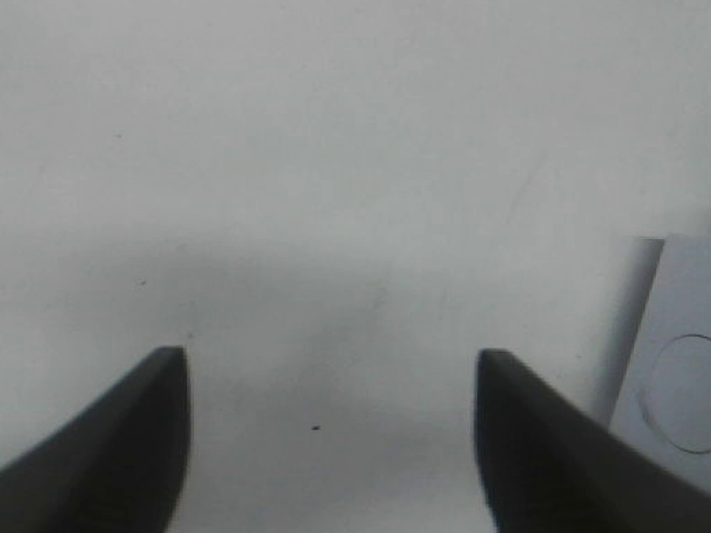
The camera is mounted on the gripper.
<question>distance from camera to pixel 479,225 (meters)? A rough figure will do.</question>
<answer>0.23 m</answer>
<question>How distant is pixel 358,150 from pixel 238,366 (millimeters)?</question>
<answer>78 mm</answer>
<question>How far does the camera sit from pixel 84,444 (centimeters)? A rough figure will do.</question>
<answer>8 cm</answer>
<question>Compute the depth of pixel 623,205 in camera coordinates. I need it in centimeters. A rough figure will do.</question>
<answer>25 cm</answer>
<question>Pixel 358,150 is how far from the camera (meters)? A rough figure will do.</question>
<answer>0.21 m</answer>
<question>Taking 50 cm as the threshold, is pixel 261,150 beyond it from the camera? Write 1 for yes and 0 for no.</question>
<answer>0</answer>
